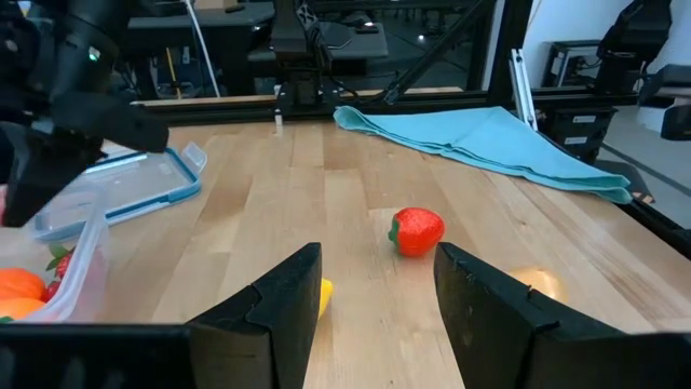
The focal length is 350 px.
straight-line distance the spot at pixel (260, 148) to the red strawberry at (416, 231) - 32.2 cm
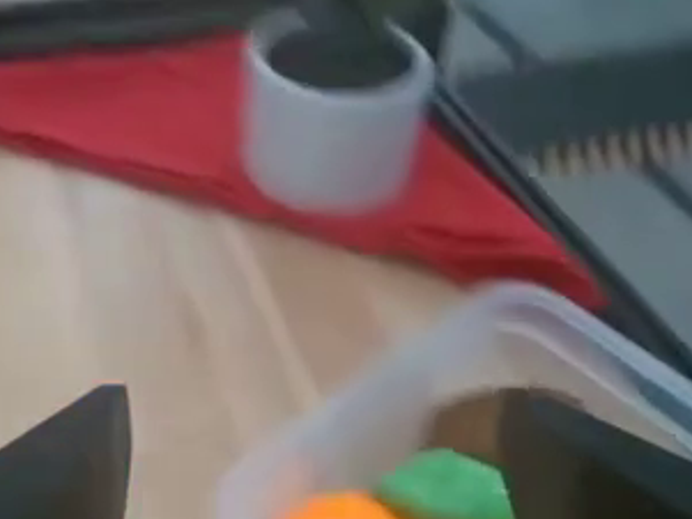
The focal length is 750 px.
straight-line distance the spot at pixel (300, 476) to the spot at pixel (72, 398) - 12.3 cm
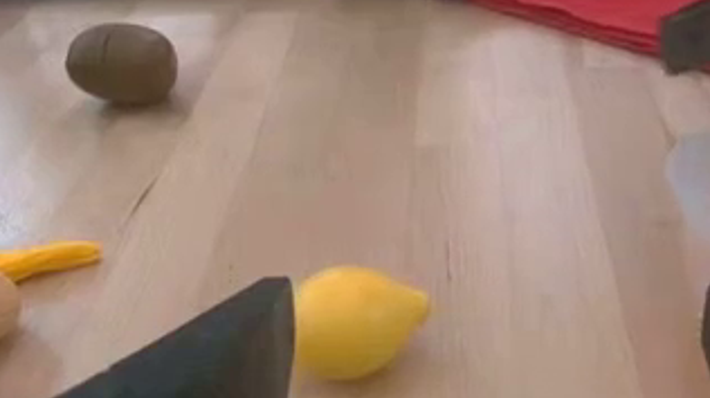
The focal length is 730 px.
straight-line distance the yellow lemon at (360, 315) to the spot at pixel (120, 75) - 26.8 cm
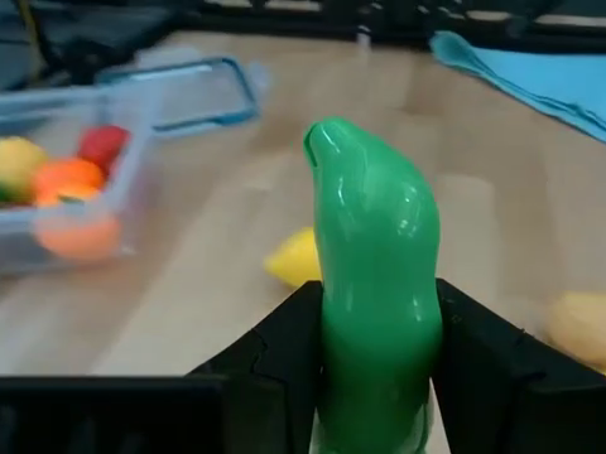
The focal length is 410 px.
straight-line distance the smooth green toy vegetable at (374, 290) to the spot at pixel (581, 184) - 35.0 cm
